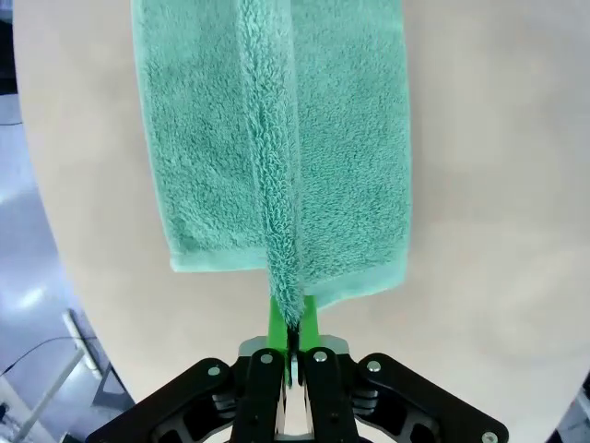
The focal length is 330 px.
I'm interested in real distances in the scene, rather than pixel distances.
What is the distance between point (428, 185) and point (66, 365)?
6.362ft

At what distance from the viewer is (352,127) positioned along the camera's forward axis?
195 millimetres

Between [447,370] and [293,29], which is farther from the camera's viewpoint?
[447,370]

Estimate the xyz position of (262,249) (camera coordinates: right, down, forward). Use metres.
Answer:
(-0.023, 0.016, 0.245)

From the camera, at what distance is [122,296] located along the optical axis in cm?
28.3

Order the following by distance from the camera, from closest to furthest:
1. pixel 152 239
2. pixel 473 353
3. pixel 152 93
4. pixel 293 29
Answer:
pixel 293 29
pixel 152 93
pixel 152 239
pixel 473 353

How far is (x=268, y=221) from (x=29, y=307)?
2.18 m

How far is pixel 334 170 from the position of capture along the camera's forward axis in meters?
0.21

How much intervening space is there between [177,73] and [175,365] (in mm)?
273

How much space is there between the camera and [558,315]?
253mm

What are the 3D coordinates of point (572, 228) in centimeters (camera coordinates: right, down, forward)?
(24.1, 0.1, 21.9)

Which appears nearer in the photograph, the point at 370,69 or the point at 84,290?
the point at 370,69

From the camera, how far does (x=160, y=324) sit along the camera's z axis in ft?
0.95

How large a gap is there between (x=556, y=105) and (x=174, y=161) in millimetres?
283

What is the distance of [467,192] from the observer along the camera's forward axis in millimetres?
219

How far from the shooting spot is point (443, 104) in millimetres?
197

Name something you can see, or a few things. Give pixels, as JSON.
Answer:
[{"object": "towel", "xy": [277, 138]}]

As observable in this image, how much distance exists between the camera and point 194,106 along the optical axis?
197 millimetres
